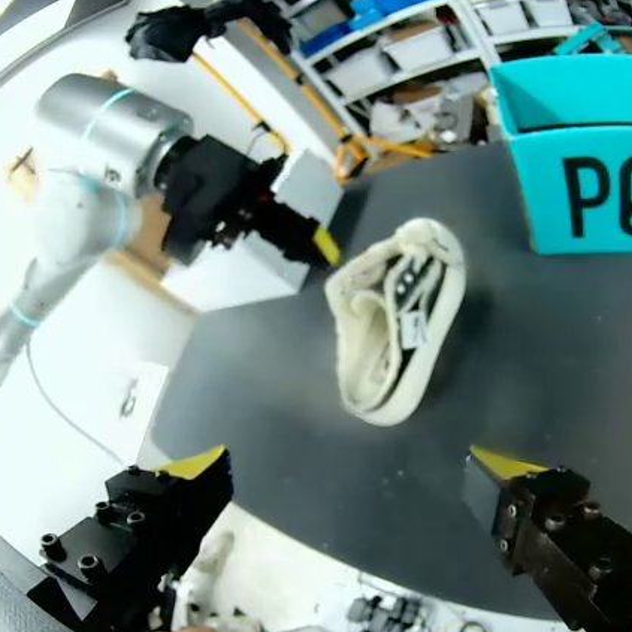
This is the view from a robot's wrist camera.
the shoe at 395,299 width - 132 millimeters
